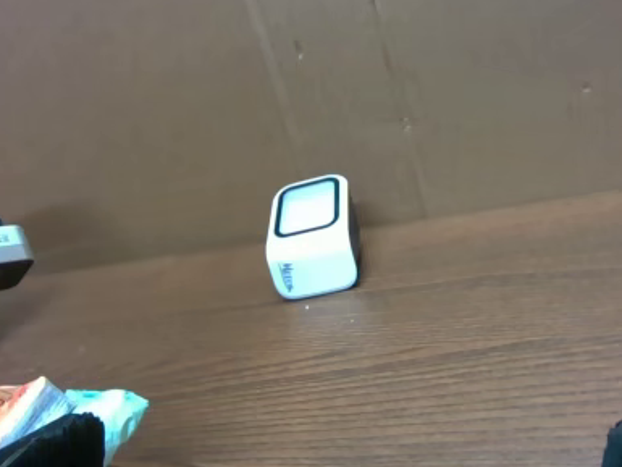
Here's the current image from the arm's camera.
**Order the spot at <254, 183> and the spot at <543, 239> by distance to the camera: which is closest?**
spot at <543, 239>

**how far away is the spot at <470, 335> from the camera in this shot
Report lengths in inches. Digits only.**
15.9

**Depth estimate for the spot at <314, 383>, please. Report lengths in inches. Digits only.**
16.3

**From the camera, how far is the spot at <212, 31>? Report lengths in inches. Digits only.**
25.2

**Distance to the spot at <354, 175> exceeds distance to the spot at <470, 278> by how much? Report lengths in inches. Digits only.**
6.8

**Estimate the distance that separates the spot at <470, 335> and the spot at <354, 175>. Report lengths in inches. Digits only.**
11.8

